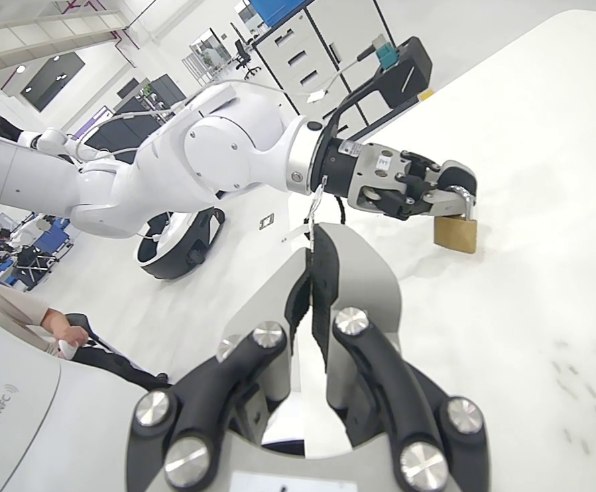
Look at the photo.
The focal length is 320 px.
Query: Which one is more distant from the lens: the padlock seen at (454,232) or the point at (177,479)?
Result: the padlock seen at (454,232)
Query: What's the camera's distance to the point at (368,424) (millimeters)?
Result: 78mm
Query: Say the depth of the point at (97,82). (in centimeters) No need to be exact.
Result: 508cm
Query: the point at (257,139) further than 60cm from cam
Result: nope
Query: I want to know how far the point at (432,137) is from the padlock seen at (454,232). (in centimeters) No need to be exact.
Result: 24cm
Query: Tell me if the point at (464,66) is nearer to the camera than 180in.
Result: yep
